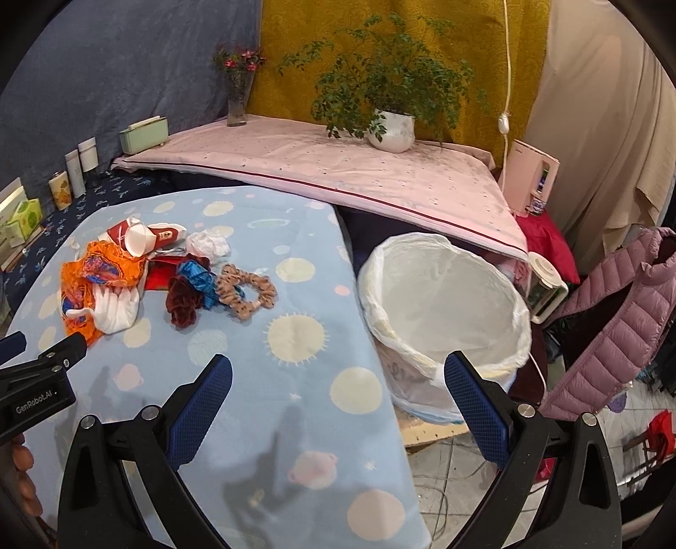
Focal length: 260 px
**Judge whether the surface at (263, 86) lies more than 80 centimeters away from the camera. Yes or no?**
Yes.

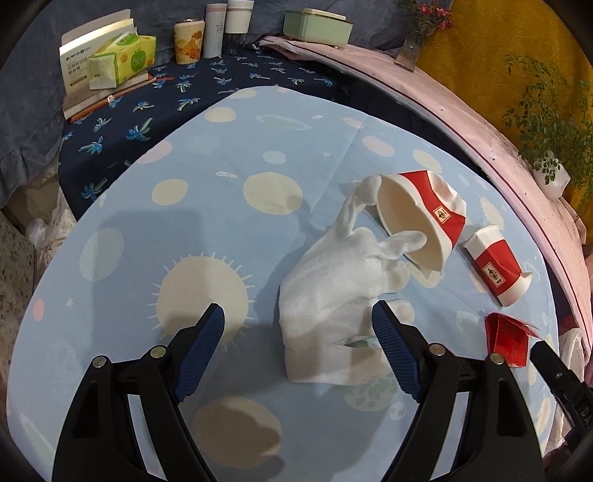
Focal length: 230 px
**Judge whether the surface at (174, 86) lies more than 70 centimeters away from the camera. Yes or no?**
No.

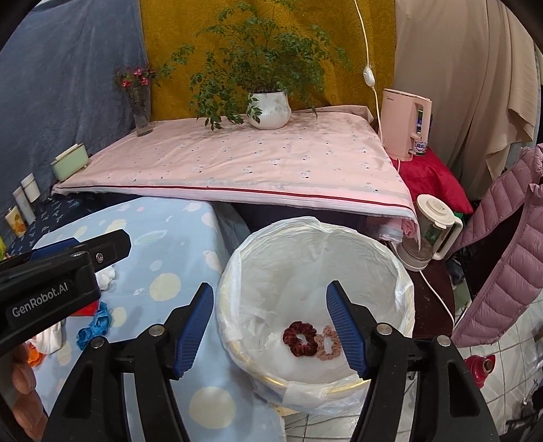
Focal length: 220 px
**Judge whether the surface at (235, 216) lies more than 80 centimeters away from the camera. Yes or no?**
No.

